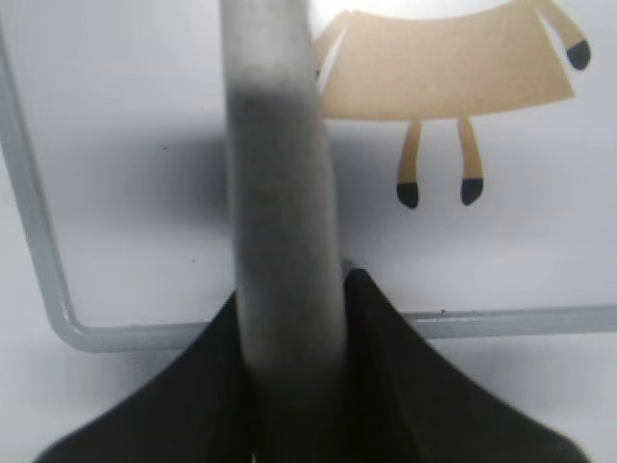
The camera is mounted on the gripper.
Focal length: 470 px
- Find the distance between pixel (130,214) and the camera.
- Roughly 131 mm
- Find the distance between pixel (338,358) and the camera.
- Roughly 81 mm
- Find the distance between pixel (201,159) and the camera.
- Roughly 124 mm
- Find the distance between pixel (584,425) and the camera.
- Roughly 147 mm
